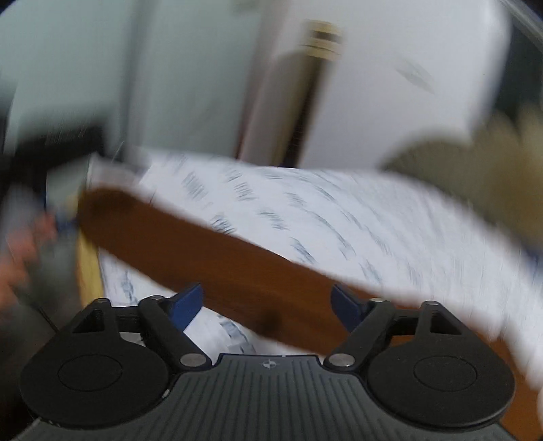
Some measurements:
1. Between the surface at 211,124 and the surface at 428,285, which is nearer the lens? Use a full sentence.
Of the surface at 211,124 and the surface at 428,285, the one nearer the lens is the surface at 428,285.
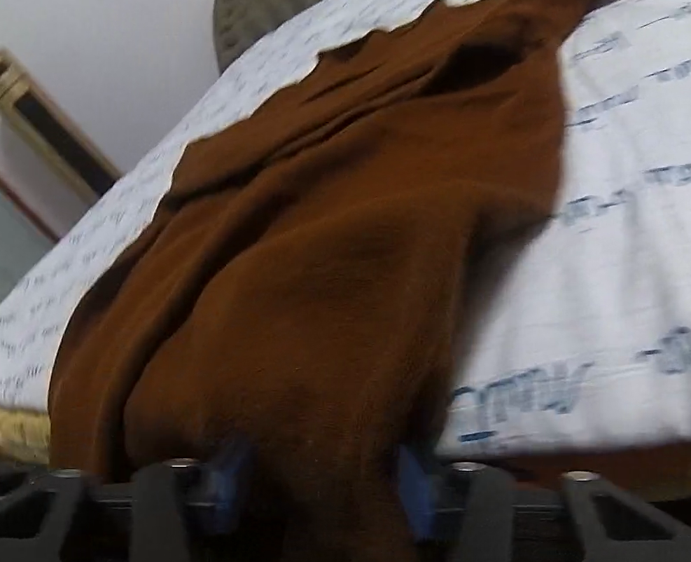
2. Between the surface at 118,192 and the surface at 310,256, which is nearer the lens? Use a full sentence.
Of the surface at 118,192 and the surface at 310,256, the one nearer the lens is the surface at 310,256.
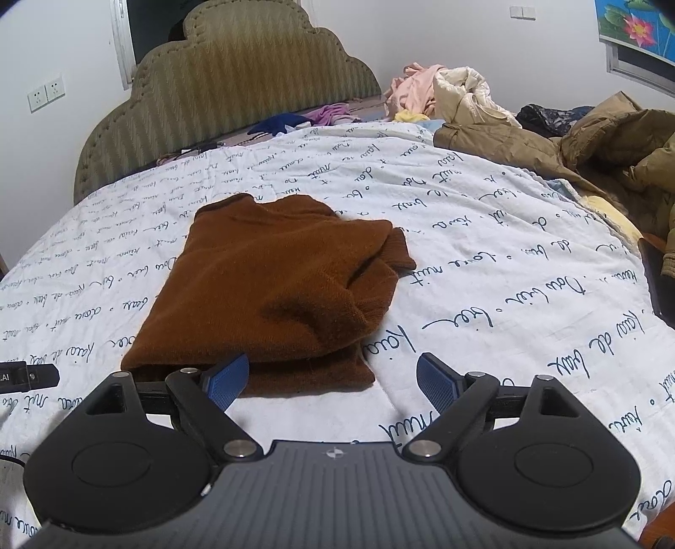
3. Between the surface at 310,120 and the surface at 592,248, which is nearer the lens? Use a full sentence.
Of the surface at 310,120 and the surface at 592,248, the one nearer the lens is the surface at 592,248.
